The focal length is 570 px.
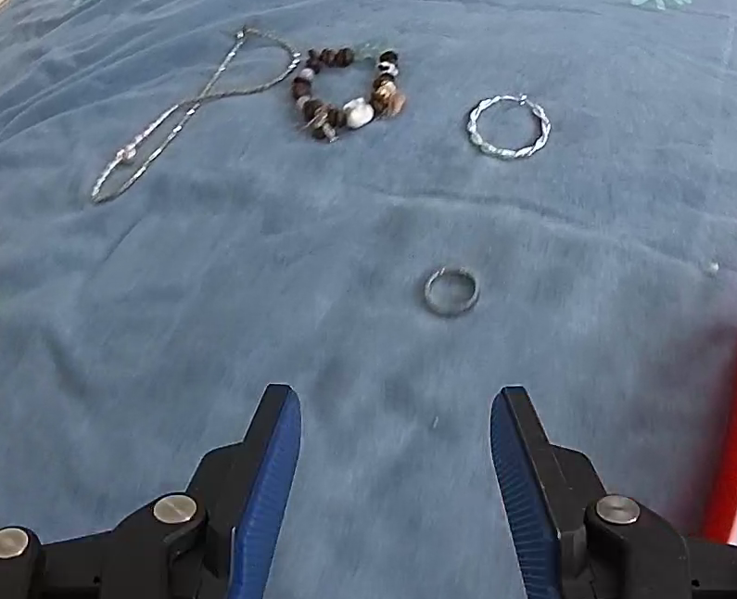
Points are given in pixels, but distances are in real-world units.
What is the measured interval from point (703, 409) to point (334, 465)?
0.129m

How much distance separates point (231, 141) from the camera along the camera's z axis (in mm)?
292

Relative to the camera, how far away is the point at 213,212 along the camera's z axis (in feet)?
0.881

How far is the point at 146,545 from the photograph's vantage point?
0.232 ft

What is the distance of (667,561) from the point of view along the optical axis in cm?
6.4

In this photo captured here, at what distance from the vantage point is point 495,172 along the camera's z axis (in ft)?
0.806

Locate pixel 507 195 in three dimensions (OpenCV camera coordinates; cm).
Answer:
(5.9, -4.4, 23.7)

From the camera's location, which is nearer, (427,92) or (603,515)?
(603,515)

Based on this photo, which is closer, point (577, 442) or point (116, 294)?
point (577, 442)

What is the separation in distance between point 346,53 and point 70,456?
0.833 feet

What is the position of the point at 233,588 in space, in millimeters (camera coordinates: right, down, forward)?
(-19, 40, 70)

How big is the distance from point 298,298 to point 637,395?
0.445ft

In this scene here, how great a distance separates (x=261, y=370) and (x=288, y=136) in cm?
12.8

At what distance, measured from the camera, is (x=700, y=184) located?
221 mm

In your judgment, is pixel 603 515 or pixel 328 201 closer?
pixel 603 515

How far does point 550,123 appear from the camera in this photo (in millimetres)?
255

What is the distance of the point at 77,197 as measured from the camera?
29.8 cm
